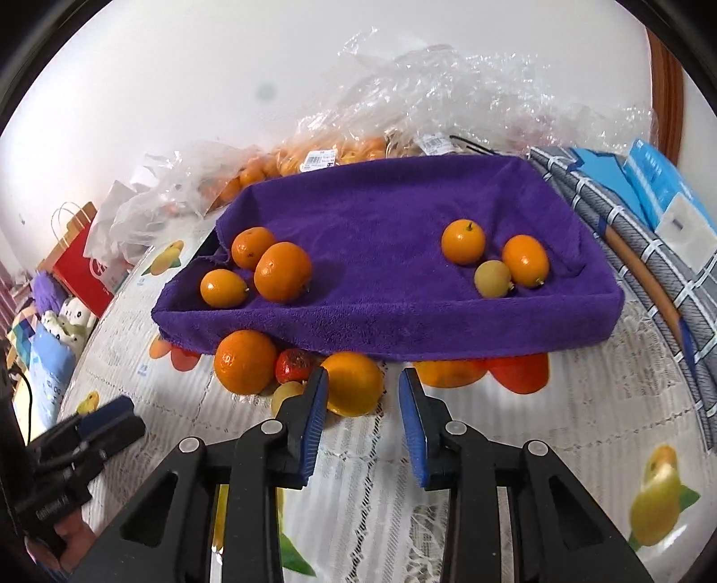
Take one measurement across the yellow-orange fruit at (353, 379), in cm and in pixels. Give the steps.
Actual size ~ 3.3 cm
Endpoints: (350, 352), (358, 416)
Size in pixels = sqrt((358 - 350)**2 + (416 - 352)**2) = 64 px
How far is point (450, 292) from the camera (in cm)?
17.3
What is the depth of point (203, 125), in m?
0.390
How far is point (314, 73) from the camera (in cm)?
31.8
